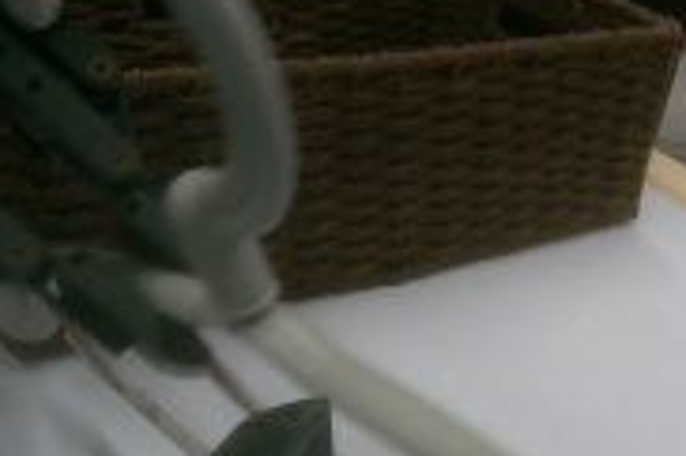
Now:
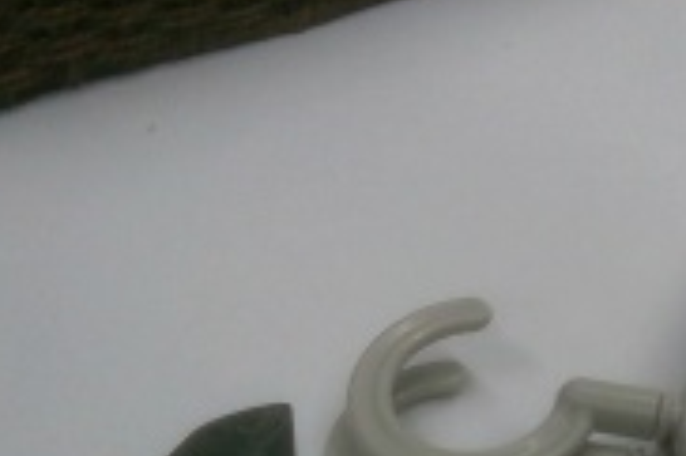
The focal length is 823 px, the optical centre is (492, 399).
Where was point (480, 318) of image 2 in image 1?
out of view
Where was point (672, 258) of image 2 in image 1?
out of view
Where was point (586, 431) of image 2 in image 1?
out of view
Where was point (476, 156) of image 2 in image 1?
[540, 425]
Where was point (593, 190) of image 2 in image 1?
out of view
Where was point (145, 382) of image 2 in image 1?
out of view
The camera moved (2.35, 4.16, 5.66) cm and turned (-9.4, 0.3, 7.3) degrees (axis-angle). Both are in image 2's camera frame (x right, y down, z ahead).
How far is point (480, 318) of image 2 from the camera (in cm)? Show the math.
In image 1: out of view, so can't triangulate
Estimated depth ~ 22.9 cm
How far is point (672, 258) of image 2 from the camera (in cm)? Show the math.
In image 1: out of view, so can't triangulate
Estimated depth ~ 28.2 cm
